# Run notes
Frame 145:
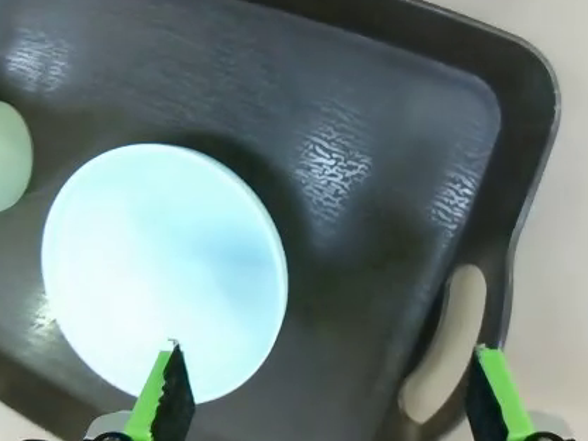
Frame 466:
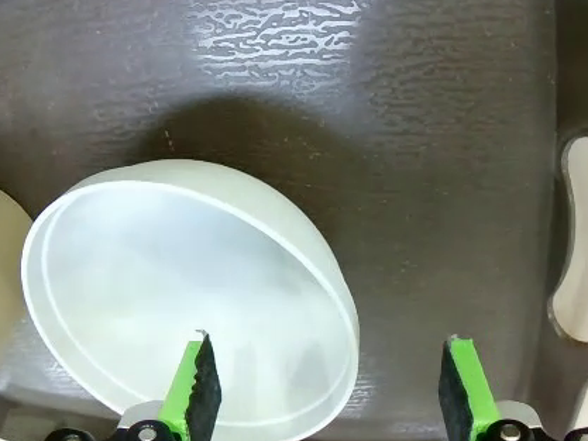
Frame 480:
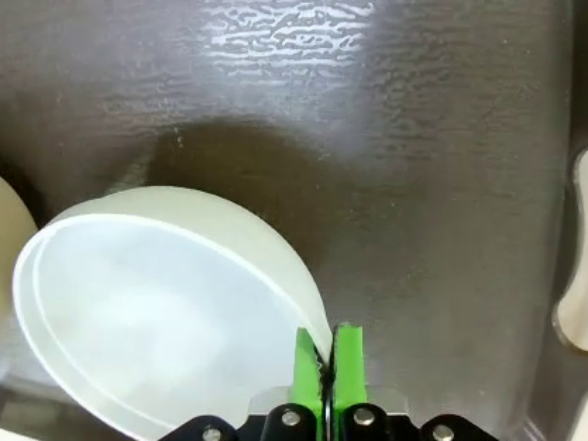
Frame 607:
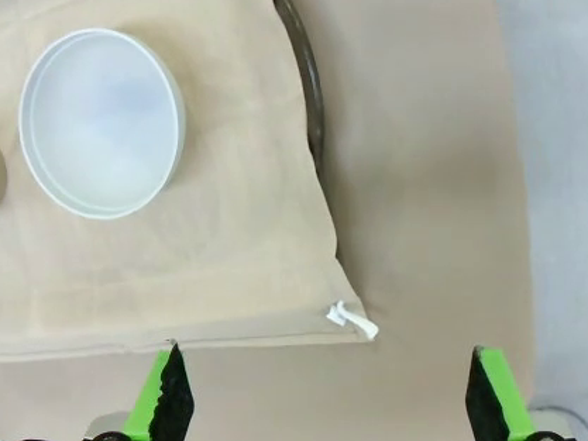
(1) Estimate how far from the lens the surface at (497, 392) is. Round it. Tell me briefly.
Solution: I'd estimate 4 inches.
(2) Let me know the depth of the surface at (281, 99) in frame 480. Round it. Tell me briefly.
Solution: Approximately 6 inches.
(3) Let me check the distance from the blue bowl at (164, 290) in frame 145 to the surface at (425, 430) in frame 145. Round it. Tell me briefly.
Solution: Around 6 inches.
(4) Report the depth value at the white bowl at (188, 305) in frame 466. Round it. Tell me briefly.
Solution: Estimated at 7 inches.
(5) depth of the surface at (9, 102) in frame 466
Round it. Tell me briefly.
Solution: 7 inches or so.
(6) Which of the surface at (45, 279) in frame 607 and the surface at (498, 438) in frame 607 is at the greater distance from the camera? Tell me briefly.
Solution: I think the surface at (45, 279) in frame 607.
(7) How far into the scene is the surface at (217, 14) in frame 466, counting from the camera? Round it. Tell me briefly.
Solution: 6 inches.
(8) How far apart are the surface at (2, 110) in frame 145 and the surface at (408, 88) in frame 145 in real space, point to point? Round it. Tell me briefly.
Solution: ~9 inches
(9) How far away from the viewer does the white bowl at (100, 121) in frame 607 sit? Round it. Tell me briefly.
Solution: I'd estimate 13 inches.
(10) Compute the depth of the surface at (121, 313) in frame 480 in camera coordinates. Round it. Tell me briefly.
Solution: Maybe 7 inches.
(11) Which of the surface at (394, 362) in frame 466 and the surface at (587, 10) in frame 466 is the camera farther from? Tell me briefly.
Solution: the surface at (394, 362) in frame 466
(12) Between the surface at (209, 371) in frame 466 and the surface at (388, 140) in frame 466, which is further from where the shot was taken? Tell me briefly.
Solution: The surface at (388, 140) in frame 466, by depth.
